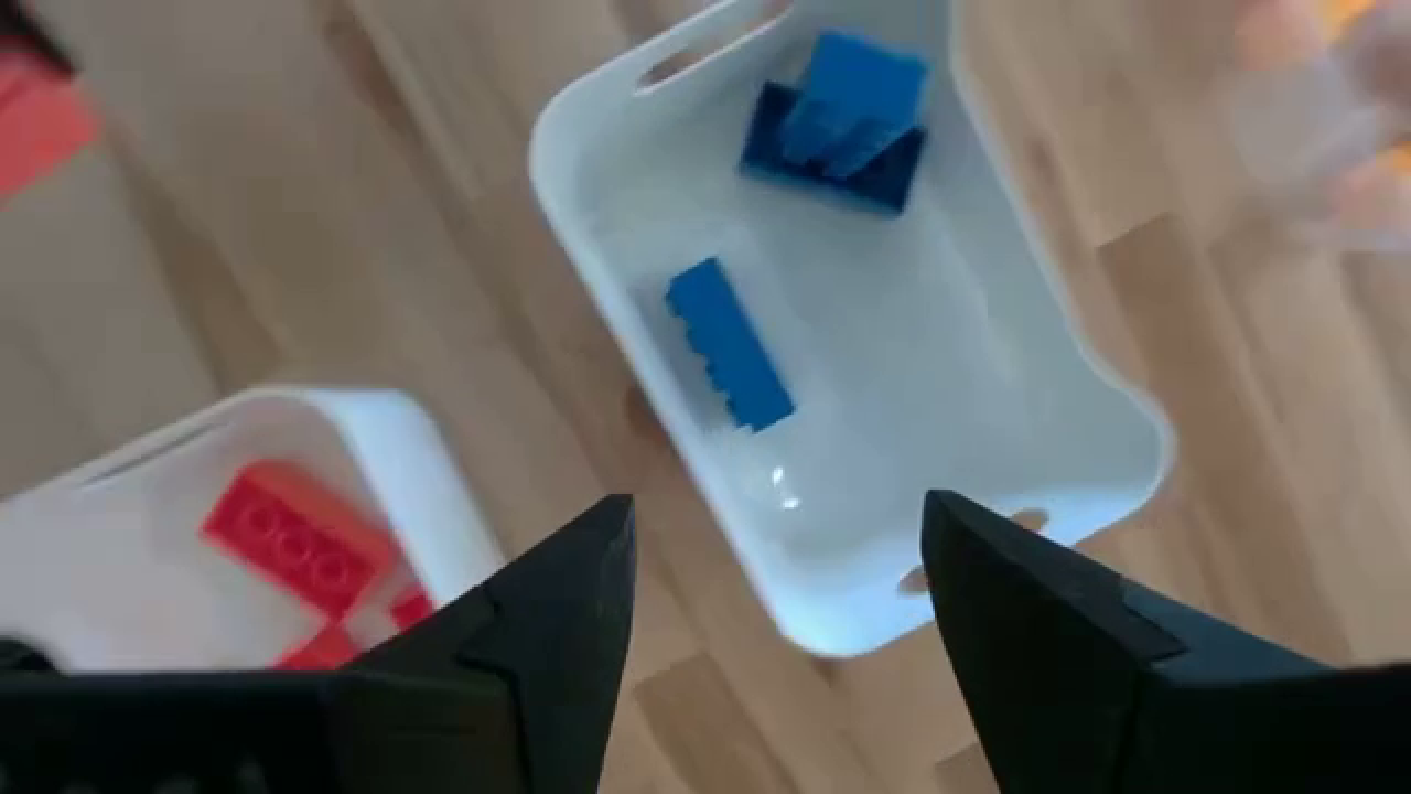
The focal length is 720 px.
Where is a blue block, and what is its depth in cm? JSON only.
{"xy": [722, 338], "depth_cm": 25.9}
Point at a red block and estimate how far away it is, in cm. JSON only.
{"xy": [281, 519], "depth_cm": 27.0}
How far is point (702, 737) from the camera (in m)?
0.312
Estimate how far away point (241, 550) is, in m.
0.269
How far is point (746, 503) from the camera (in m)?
0.298
